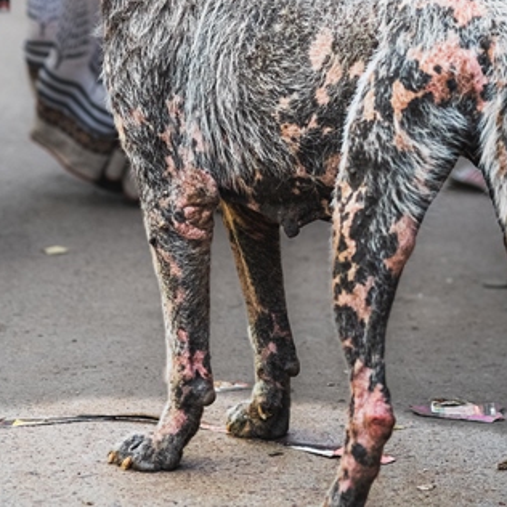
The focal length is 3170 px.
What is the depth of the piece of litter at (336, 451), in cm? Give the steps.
Opposite edges: (284, 444), (395, 461)
Actual span ~ 19.7 cm
Apparent span = sqrt((395 - 284)**2 + (461 - 444)**2) = 112 px
Depth = focal length * actual span / apparent span = 3170 * 19.7 / 112 = 557.6 cm
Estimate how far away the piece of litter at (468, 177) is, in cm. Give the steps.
Opposite edges: (449, 182), (485, 182)
Actual span ~ 9.9 cm
Apparent span = 485 - 449 = 36 px
Depth = focal length * actual span / apparent span = 3170 * 9.9 / 36 = 871.8 cm
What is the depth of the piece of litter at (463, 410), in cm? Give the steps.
Opposite edges: (411, 407), (505, 416)
Actual span ~ 17.9 cm
Apparent span = sqrt((505 - 411)**2 + (416 - 407)**2) = 94 px
Depth = focal length * actual span / apparent span = 3170 * 17.9 / 94 = 603.6 cm
